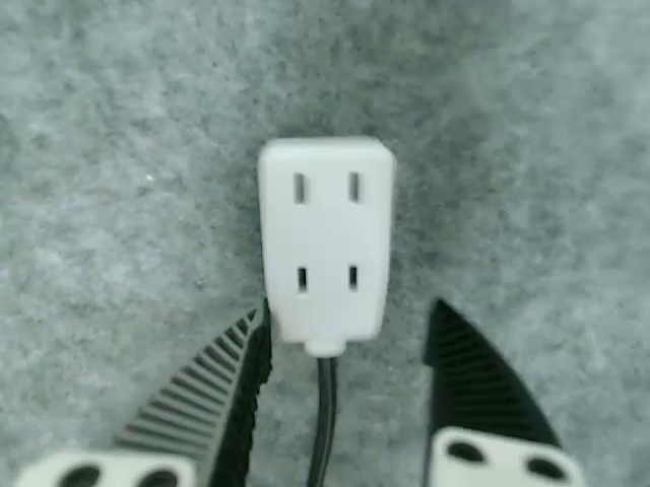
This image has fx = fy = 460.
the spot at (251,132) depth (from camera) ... 5 in
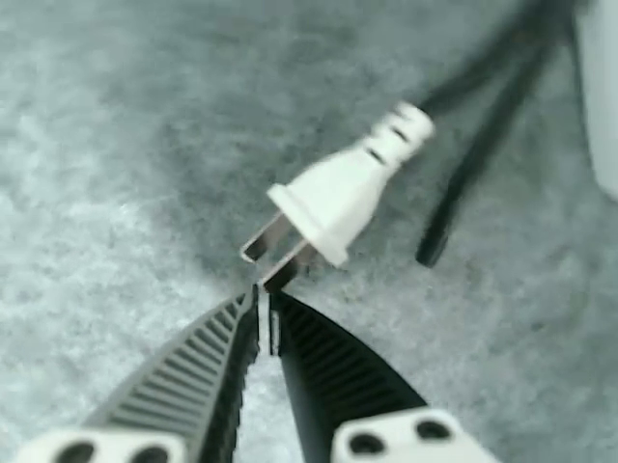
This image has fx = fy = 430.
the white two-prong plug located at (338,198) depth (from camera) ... 4 in
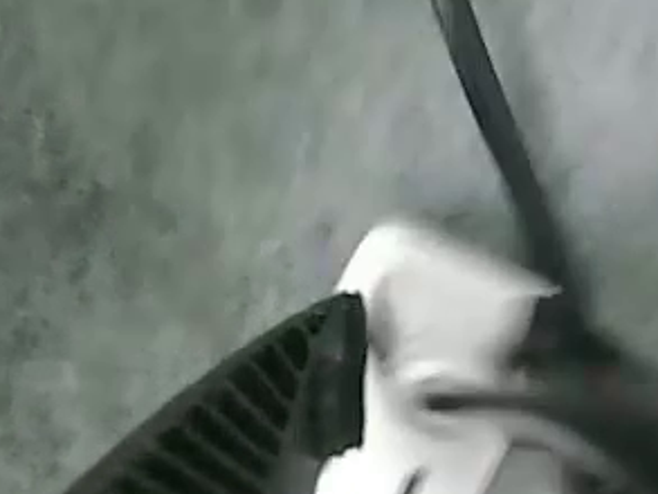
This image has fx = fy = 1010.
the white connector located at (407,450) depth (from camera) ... 6 in
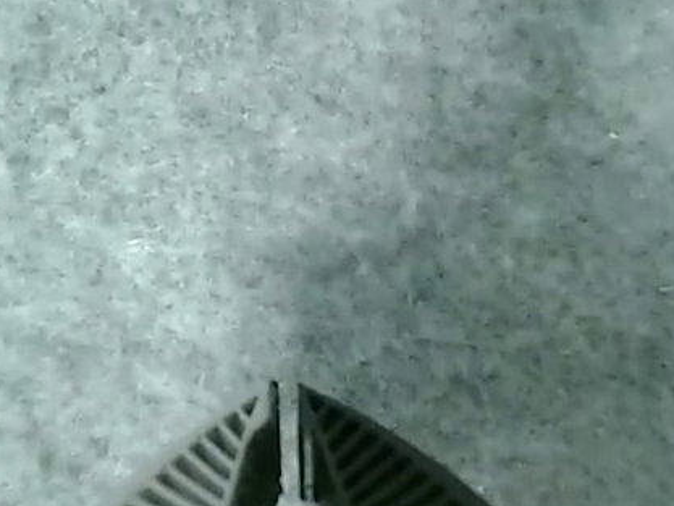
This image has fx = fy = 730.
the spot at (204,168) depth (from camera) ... 6 in
